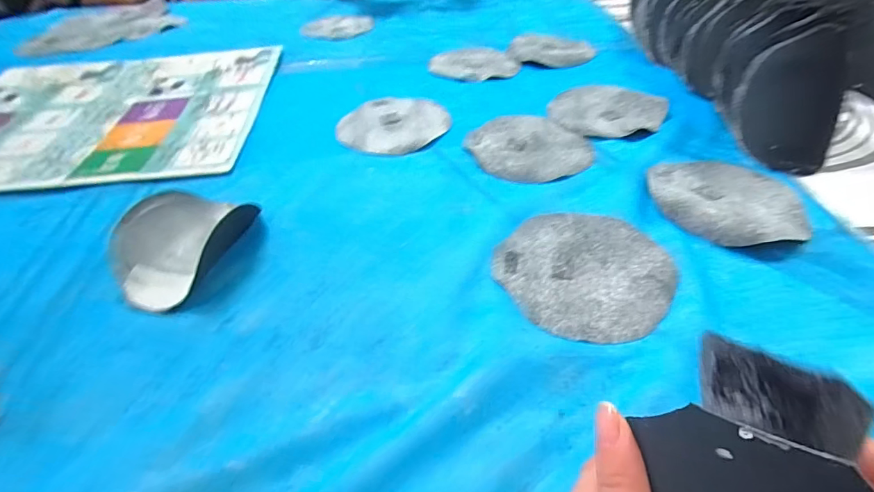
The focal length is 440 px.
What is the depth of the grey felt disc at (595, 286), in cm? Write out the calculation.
Endpoints: (491, 275), (678, 275)
Actual size: about 16.3 cm
Size in pixels = 678 - 491 = 187 px
Distance from the camera = focal length * actual size / size in pixels = 440 * 16.3 / 187 = 38.4 cm
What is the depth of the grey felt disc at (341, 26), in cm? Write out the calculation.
Endpoints: (300, 29), (373, 26)
Actual size: about 14.8 cm
Size in pixels = sqrt((373 - 300)^2 + (29 - 26)^2) = 73 px
Distance from the camera = focal length * actual size / size in pixels = 440 * 14.8 / 73 = 89.2 cm
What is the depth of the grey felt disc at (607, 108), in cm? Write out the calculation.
Endpoints: (546, 111), (668, 111)
Actual size: about 16.0 cm
Size in pixels = 668 - 546 = 122 px
Distance from the camera = focal length * actual size / size in pixels = 440 * 16.0 / 122 = 57.7 cm
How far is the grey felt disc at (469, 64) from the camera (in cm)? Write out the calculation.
Endpoints: (428, 64), (520, 64)
Actual size: about 15.1 cm
Size in pixels = 520 - 428 = 92 px
Distance from the camera = focal length * actual size / size in pixels = 440 * 15.1 / 92 = 72.2 cm
